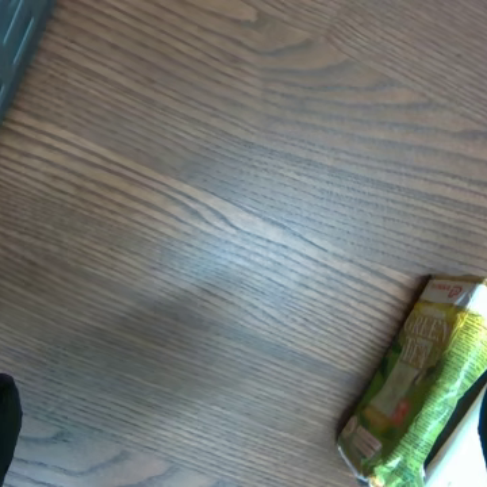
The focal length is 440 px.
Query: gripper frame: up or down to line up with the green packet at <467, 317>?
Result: To aim directly at the green packet at <467, 317>, the end effector must shift, in its own frame, down.
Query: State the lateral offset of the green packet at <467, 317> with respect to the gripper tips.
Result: The TCP must translate sideways to align with the green packet at <467, 317>, by 125 millimetres to the right.
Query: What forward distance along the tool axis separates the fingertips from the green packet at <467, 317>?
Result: Along the gripper's pointing direction, the green packet at <467, 317> lies ahead of the fingertips by 130 millimetres.
